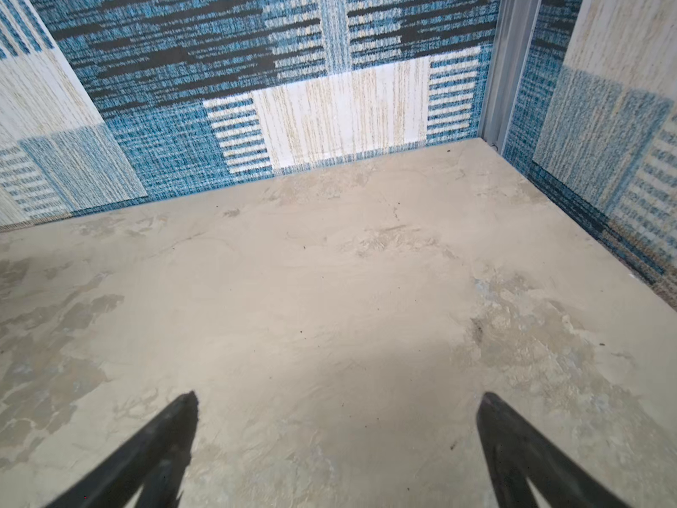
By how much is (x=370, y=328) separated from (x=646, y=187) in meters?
0.280

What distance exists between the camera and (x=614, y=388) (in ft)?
0.606

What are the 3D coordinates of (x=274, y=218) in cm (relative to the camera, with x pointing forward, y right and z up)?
(36.0, -8.1, 4.2)

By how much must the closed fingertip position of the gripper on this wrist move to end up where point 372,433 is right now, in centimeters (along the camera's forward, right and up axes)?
(9.0, 2.4, -5.8)

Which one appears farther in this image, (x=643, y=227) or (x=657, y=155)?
(x=643, y=227)

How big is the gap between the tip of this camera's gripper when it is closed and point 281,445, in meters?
0.119

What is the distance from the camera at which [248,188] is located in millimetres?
419

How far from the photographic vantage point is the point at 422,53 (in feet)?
1.282

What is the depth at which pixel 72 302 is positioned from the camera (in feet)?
0.993

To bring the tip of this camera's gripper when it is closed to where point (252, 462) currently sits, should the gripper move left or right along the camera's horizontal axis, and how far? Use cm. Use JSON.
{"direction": "left", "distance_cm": 5.3}

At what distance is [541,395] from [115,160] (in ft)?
1.884

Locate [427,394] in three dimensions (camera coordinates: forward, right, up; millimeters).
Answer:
(197, 60, -90)

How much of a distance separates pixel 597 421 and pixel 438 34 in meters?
0.422

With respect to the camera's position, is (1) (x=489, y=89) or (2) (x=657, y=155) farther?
(1) (x=489, y=89)

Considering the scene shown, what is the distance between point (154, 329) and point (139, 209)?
0.779 feet

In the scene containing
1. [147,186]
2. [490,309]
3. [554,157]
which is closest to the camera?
[490,309]

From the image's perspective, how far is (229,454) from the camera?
18.7cm

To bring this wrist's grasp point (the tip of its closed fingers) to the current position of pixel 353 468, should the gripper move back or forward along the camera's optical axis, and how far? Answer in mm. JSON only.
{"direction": "forward", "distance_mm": 79}

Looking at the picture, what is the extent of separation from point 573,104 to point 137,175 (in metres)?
0.596

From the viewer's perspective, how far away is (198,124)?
41.5 cm

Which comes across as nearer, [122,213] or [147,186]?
[122,213]

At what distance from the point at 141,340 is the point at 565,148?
49.4 centimetres

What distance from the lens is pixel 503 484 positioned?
3.27 inches

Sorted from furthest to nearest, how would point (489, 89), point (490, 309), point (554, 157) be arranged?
point (489, 89), point (554, 157), point (490, 309)

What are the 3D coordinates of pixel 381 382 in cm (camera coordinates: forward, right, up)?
(20.6, 3.1, -8.6)

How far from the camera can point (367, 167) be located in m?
0.415

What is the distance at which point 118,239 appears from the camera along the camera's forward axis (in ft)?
1.229
